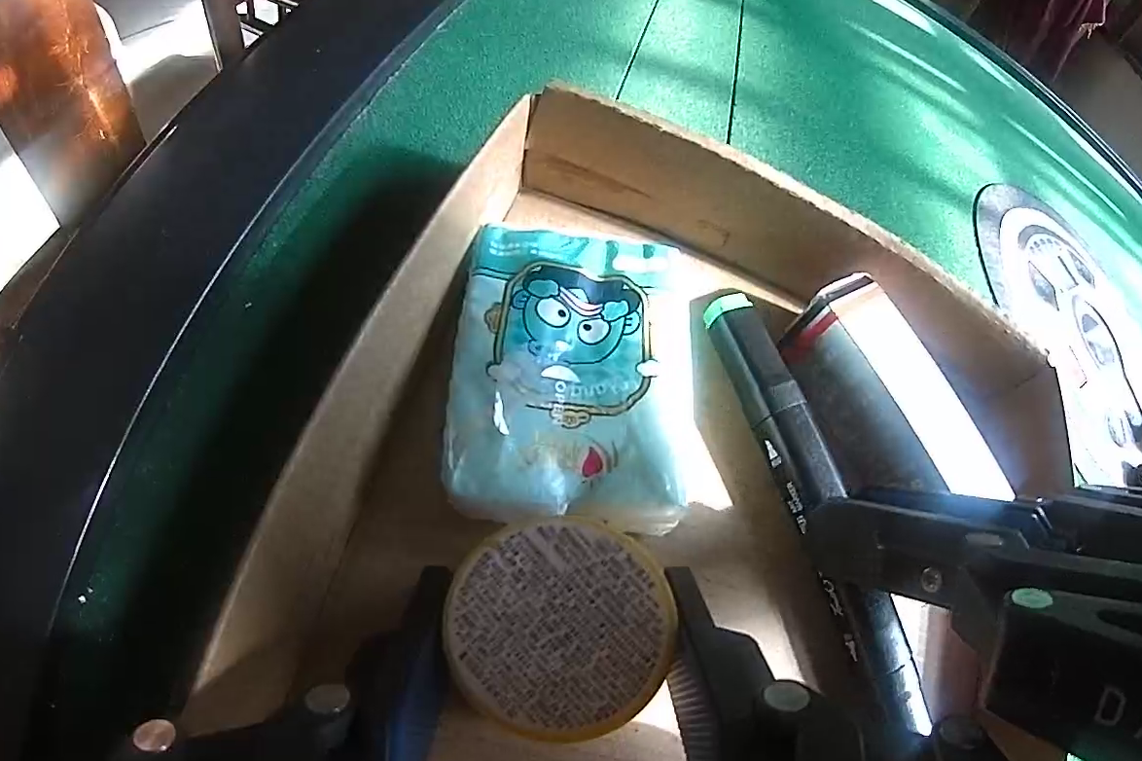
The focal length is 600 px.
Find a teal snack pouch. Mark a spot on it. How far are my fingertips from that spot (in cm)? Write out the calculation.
Where the fingertips would meet: at (557, 582), depth ≈ 13.1 cm
Teal snack pouch: at (571, 393), depth ≈ 13.2 cm
Forward = object depth - fingertip depth = 13.2 - 13.1 = 0.1 cm
Right of the fingertips ≈ 0.3 cm
Down from the fingertips ≈ -4.2 cm
Total distance = √(forward² + right² + down²) = √(0.1² + 0.3² + (-4.2)²) = 4.2 cm
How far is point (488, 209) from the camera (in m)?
0.158
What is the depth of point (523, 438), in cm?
12.5
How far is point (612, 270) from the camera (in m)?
0.150
